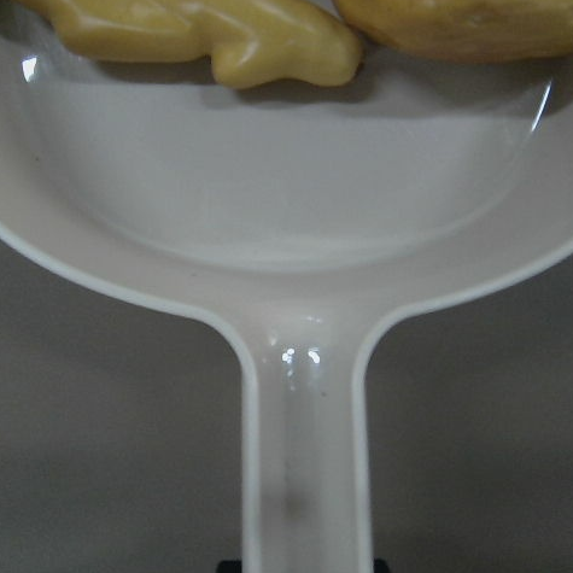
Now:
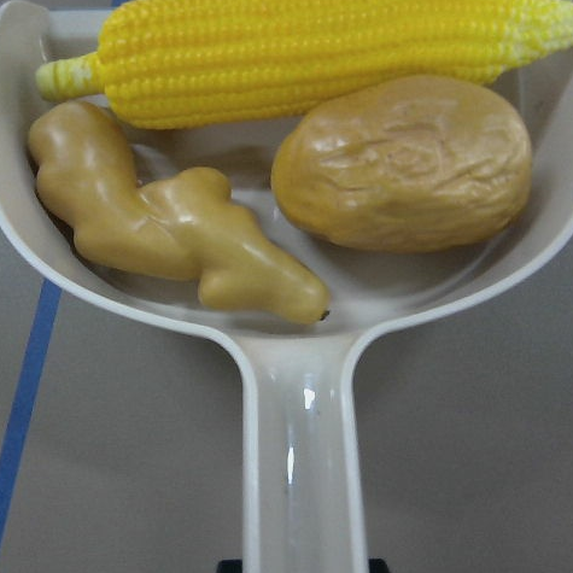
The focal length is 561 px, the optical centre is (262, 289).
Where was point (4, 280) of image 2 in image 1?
out of view
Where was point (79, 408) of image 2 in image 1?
out of view
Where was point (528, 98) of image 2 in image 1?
out of view
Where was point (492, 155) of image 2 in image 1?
out of view
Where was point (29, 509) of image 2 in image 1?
out of view
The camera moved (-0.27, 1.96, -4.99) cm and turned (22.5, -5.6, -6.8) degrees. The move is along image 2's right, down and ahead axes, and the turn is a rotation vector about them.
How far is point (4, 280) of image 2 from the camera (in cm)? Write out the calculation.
In image 1: out of view, so can't triangulate
Depth ≈ 27.6 cm
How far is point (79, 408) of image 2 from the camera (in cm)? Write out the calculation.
In image 1: out of view, so can't triangulate
Depth ≈ 25.8 cm
